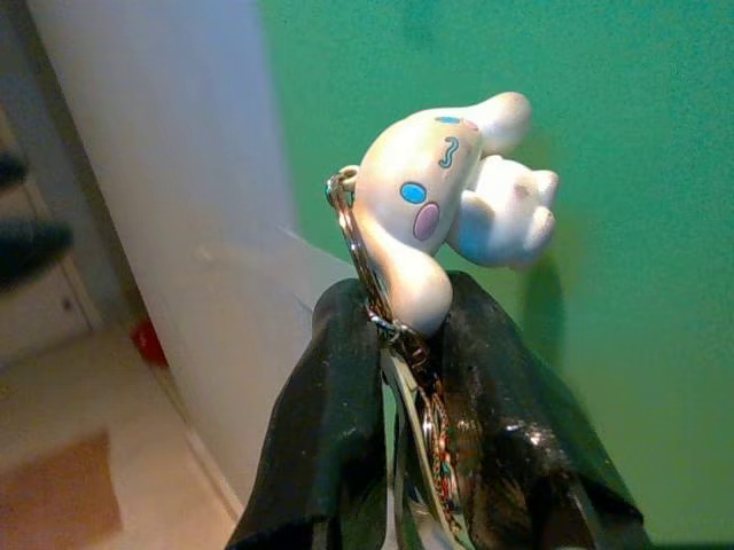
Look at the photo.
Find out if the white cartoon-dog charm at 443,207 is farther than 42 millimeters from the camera yes
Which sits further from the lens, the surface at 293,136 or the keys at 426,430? the surface at 293,136
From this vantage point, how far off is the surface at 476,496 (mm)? about 67 millimeters
